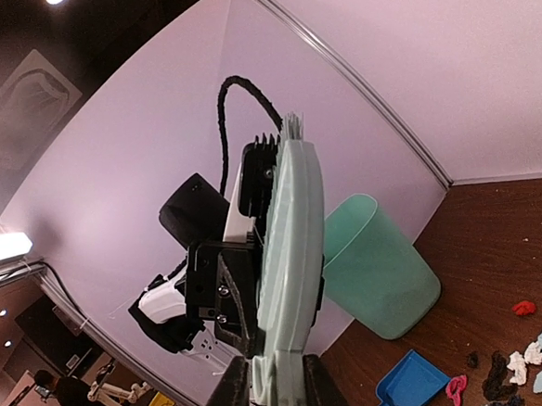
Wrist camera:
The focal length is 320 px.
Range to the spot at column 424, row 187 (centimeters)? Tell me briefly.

The camera is separated from the spot at column 424, row 187 by 91 cm.

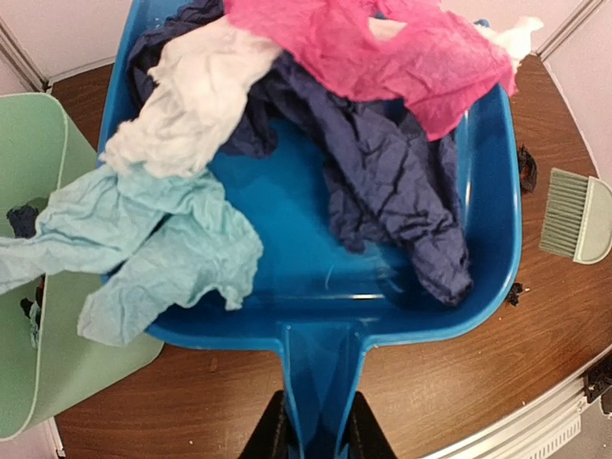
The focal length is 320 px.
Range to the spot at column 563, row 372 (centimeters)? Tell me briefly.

The camera is separated from the spot at column 563, row 372 by 41 cm.

